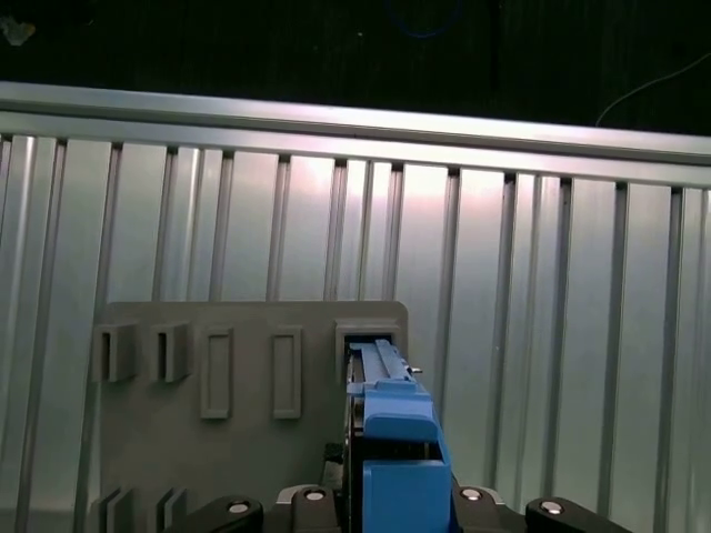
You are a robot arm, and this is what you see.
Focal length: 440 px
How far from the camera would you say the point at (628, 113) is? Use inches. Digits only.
43.5
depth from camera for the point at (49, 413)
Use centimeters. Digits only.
29.8
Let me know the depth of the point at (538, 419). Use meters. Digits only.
0.300
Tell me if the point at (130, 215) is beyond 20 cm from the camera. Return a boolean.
True
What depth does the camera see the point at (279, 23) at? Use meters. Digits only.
1.147
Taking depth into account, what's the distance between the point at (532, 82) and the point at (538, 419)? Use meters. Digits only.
1.048
